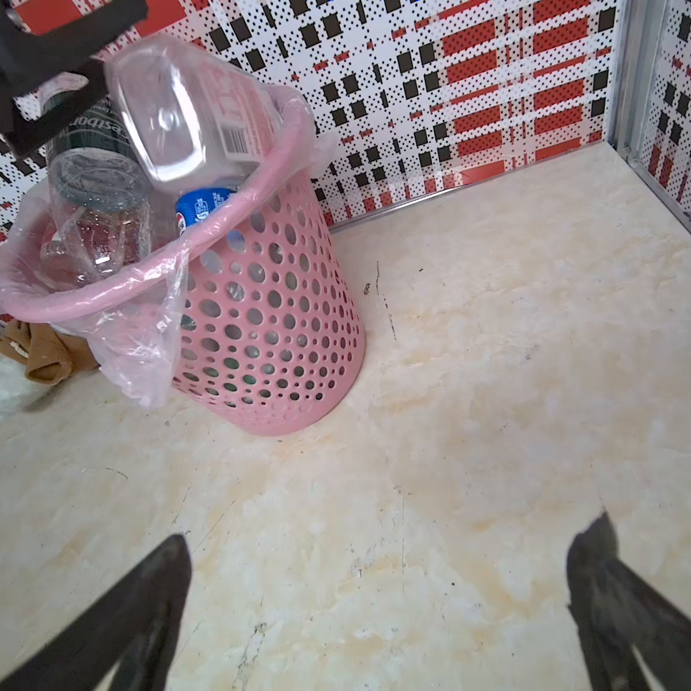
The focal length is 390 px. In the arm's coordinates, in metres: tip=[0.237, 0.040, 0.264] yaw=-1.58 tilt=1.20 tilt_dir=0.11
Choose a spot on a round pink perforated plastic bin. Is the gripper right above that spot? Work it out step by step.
Round pink perforated plastic bin: at (282, 334)
Going straight down, the gripper lands at: (479, 656)
Gap right in the picture: about -0.116 m
Gap up in the picture: about 0.194 m
Picture right, in the arm's axes = (cos(yaw), sin(yaw)) = (cos(-1.58), sin(-1.58)) = (-0.009, -1.000)
Picture up, in the arm's axes = (-sin(yaw), cos(yaw)) = (1.000, -0.009)
Move = gap right * picture right + gap up * picture up = -0.116 * (-0.009, -1.000) + 0.194 * (1.000, -0.009) = (0.195, 0.114) m
Target = tip + move = (0.237, 0.040) + (0.195, 0.114) = (0.432, 0.154) m
Length of the move = sqrt(0.195^2 + 0.114^2) = 0.226 m
Lined up (within 0.02 m)? 0.226 >= 0.02, so no
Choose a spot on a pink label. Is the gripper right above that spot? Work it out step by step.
Pink label: at (245, 113)
Going straight down, the gripper lands at: (479, 656)
Gap right in the picture: about -0.084 m
Gap up in the picture: about 0.256 m
Picture right, in the arm's axes = (cos(yaw), sin(yaw)) = (cos(-1.58), sin(-1.58)) = (-0.009, -1.000)
Picture up, in the arm's axes = (-sin(yaw), cos(yaw)) = (1.000, -0.009)
Move = gap right * picture right + gap up * picture up = -0.084 * (-0.009, -1.000) + 0.256 * (1.000, -0.009) = (0.257, 0.082) m
Target = tip + move = (0.237, 0.040) + (0.257, 0.082) = (0.494, 0.122) m
Length of the move = sqrt(0.257^2 + 0.082^2) = 0.270 m
Lined up (within 0.02 m)? 0.270 >= 0.02, so no
